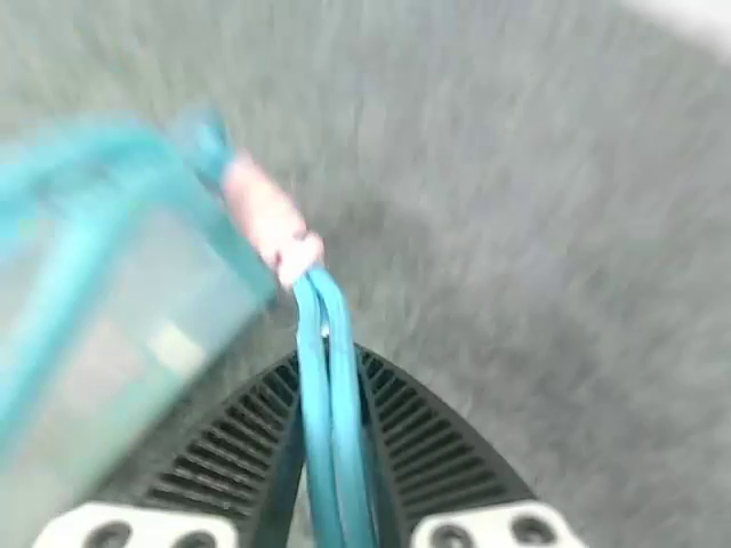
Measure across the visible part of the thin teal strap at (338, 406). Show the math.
Real size ≈ 1.3 cm
Edges: (302, 411), (360, 404)
Size in the image = √((360 − 302)² + (411 − 404)²) = 58 px
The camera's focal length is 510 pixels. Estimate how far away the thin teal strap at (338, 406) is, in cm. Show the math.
Distance from the camera = focal length × real size / size in the image = 510 × 1.3 / 58 = 11.4 cm
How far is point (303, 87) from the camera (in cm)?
25.3
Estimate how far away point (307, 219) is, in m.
0.237
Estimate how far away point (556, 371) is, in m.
0.228
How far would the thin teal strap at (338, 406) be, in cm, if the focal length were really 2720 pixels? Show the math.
Distance from the camera = focal length × real size / size in the image = 2720 × 1.3 / 58 = 61.0 cm
